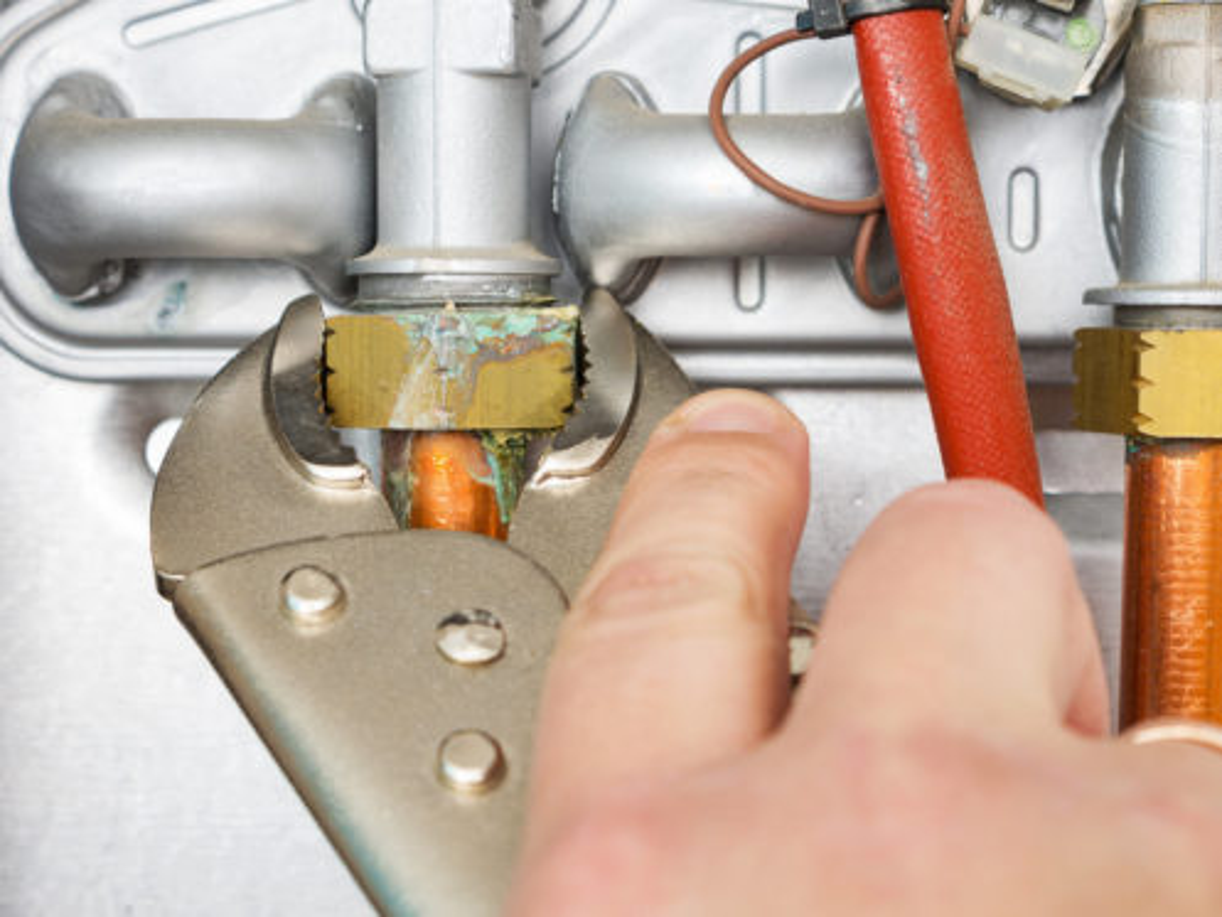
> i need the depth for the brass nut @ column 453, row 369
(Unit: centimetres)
25.2
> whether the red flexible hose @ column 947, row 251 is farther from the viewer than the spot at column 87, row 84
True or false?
False.
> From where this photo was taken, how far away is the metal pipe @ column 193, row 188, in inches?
10.4
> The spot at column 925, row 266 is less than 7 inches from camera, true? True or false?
False.
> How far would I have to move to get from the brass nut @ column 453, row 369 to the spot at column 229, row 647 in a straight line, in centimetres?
4.9
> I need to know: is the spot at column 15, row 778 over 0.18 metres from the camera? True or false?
True.
